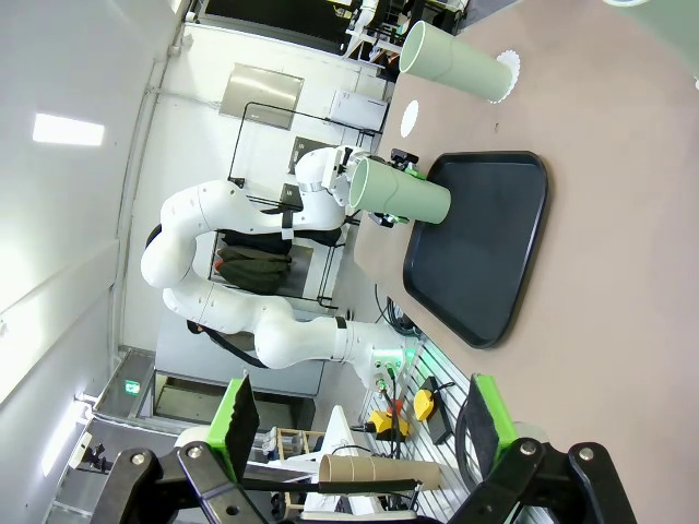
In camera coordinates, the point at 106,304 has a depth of 3.83 m.
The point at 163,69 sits 3.63 m from the camera.
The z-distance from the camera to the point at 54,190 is 2.29 m.
